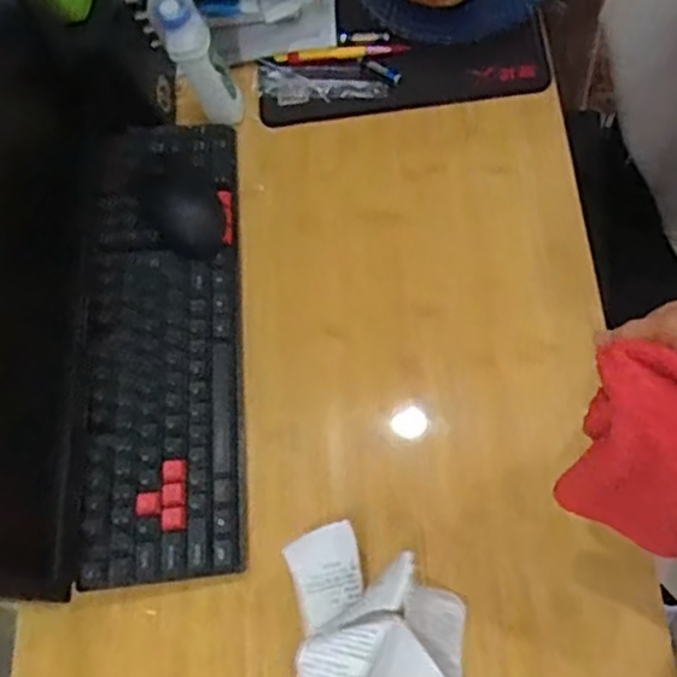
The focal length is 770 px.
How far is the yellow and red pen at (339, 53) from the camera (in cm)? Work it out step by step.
Edge pixels: (272, 60), (407, 48)
True span parallel to the image plane ~ 14.0 cm
Apparent span = sqrt((407 - 272)**2 + (60 - 48)**2) = 136 px
Depth = focal length * true span / apparent span = 770 * 14.0 / 136 = 79.3 cm
